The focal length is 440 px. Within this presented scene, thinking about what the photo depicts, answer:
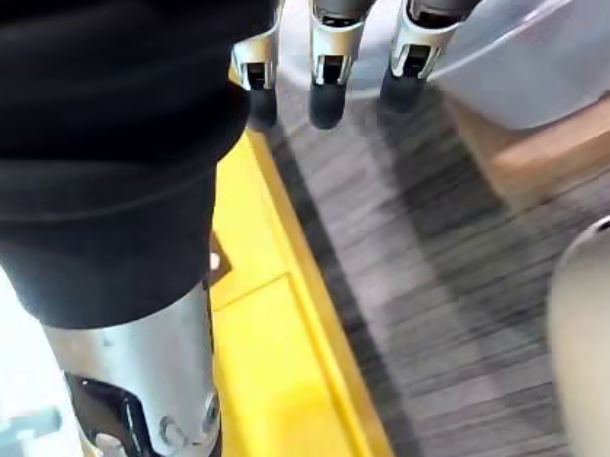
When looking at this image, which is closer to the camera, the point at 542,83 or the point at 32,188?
the point at 32,188

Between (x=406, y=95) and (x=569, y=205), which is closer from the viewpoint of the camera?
(x=406, y=95)

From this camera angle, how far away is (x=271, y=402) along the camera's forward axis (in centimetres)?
46.0

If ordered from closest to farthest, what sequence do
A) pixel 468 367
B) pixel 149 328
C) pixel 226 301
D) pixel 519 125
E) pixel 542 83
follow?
1. pixel 149 328
2. pixel 542 83
3. pixel 519 125
4. pixel 226 301
5. pixel 468 367

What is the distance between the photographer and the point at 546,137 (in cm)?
38.8

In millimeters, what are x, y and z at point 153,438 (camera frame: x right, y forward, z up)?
(-28, 79, -39)

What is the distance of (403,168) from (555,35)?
376 millimetres

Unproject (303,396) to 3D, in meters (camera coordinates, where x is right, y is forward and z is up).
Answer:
(-0.002, 0.452, -0.172)

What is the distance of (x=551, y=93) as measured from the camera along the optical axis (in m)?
0.337

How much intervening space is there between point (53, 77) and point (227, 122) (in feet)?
0.084

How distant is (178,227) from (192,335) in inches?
0.93

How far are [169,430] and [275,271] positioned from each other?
400 mm

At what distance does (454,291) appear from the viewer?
23.70 inches

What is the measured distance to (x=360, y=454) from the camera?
0.432 m

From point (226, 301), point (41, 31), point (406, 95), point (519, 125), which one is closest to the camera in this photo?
point (41, 31)

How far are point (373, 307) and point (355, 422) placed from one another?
9.24 inches

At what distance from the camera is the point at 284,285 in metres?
0.478

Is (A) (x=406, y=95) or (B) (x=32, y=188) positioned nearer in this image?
(B) (x=32, y=188)

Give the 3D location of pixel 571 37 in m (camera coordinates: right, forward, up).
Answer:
(0.155, 0.273, 0.113)

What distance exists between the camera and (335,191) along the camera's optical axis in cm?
69.1

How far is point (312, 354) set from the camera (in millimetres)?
457

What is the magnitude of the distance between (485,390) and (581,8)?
18.44 inches

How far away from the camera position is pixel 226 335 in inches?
19.31
